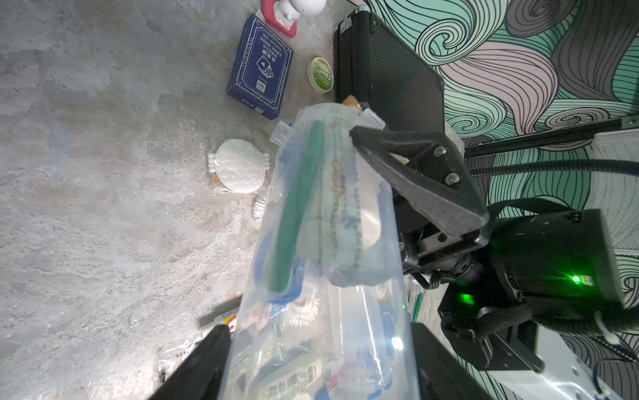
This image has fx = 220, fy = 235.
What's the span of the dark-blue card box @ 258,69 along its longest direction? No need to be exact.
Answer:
About 9 cm
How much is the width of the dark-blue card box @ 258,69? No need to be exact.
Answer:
About 6 cm
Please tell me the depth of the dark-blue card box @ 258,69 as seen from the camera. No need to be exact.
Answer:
About 26 cm
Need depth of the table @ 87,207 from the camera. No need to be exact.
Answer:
About 18 cm
